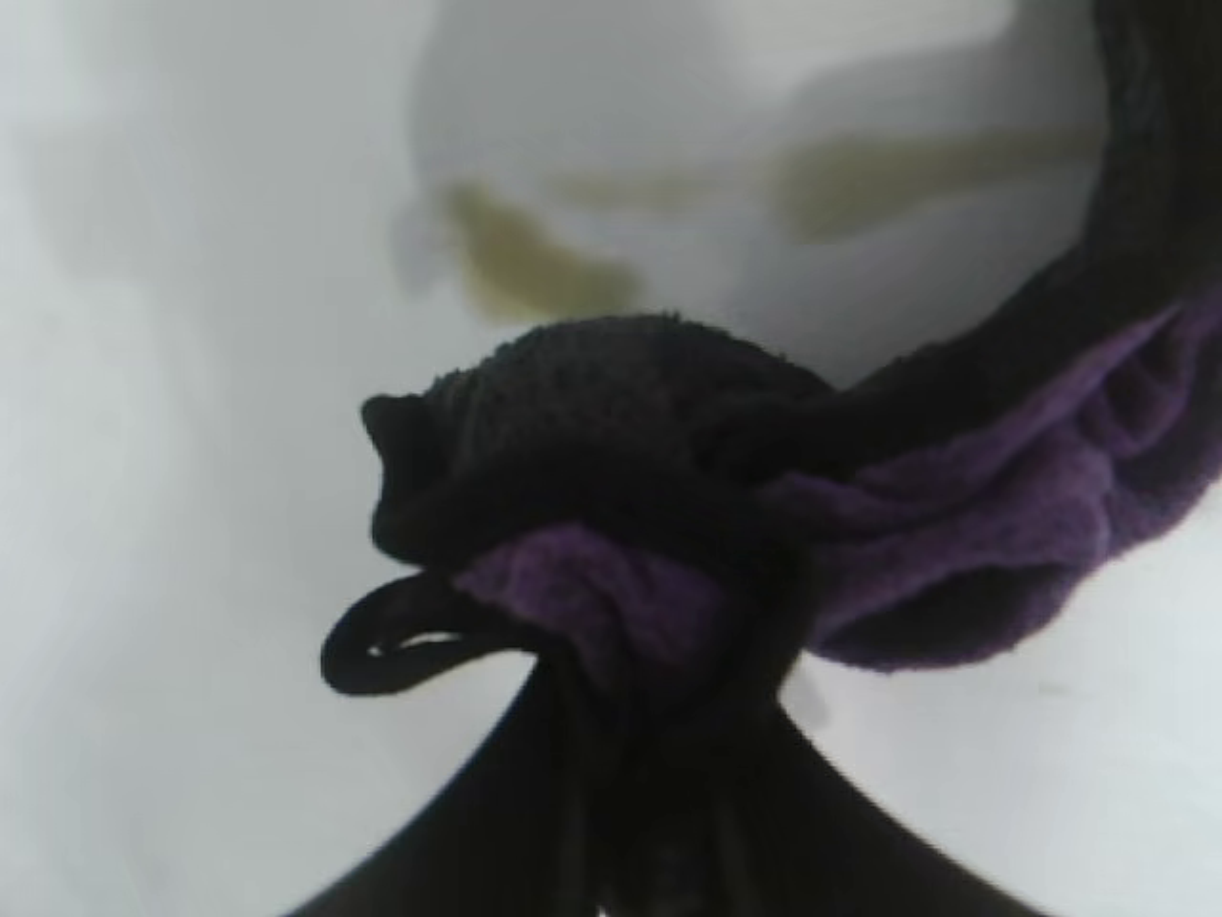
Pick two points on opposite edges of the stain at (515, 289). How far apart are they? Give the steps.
True span: about 1.7 cm
Edges: (499, 320), (547, 235)
Apparent span = sqrt((547 - 499)^2 + (320 - 235)^2) = 98 px
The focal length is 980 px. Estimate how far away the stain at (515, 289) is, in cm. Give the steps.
Depth = focal length * true span / apparent span = 980 * 1.7 / 98 = 17.0 cm
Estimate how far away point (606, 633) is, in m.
0.095
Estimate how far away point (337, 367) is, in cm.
17.6
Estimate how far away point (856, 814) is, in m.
0.076
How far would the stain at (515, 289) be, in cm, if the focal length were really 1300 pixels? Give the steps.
Depth = focal length * true span / apparent span = 1300 * 1.7 / 98 = 22.6 cm
